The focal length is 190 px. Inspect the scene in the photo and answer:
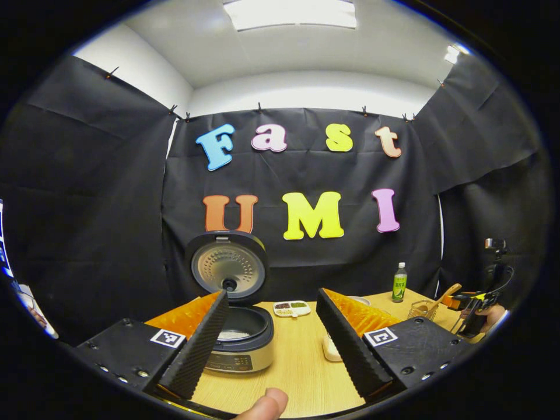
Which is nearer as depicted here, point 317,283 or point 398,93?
point 317,283

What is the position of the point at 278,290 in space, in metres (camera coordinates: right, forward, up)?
(-0.008, 0.964, -0.514)

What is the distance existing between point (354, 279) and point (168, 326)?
1098mm

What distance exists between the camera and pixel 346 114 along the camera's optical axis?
1155 mm

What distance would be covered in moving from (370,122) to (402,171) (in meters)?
0.496

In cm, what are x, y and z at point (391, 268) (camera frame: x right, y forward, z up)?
(69.0, 94.5, -40.8)

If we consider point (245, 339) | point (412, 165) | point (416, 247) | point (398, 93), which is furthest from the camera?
point (398, 93)

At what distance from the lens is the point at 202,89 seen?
5.203 ft

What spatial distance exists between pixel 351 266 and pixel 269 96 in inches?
67.94

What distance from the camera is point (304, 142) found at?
1.117 m

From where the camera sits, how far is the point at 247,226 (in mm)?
1031

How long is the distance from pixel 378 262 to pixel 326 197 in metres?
0.552

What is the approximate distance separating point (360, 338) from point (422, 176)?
1.386 metres

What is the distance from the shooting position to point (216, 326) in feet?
0.335

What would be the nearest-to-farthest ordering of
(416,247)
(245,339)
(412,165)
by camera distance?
1. (245,339)
2. (416,247)
3. (412,165)

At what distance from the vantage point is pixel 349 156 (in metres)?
1.101

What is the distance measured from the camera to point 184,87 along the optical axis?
1.528m

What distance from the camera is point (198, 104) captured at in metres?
1.539

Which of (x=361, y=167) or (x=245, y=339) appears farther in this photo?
(x=361, y=167)

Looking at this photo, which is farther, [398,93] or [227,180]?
[398,93]

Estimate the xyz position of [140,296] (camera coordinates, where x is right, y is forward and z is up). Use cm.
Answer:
(-75.7, 68.6, -53.1)

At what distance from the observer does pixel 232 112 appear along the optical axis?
1146 mm

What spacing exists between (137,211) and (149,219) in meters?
0.094
